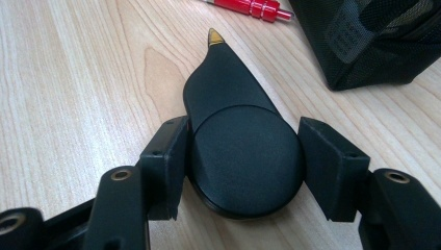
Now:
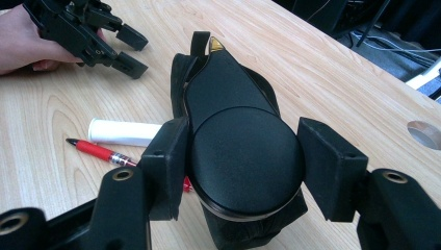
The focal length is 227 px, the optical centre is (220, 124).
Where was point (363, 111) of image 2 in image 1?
out of view
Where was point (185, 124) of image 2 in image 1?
on the gripper
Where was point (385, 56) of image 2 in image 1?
out of view
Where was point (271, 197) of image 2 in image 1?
on the gripper
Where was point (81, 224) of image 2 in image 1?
on the gripper
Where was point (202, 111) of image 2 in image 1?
moved
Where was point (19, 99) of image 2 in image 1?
out of view
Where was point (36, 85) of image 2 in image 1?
out of view
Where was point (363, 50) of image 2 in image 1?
out of view
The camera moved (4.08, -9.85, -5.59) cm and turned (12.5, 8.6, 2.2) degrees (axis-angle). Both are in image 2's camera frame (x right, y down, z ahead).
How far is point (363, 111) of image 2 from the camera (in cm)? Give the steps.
Same point in image 1: out of view, so can't triangulate
Depth by eye ≈ 31.8 cm
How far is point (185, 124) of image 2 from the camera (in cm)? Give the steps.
Same point in image 1: it moves with the camera, so can't triangulate
Depth by eye ≈ 9.4 cm
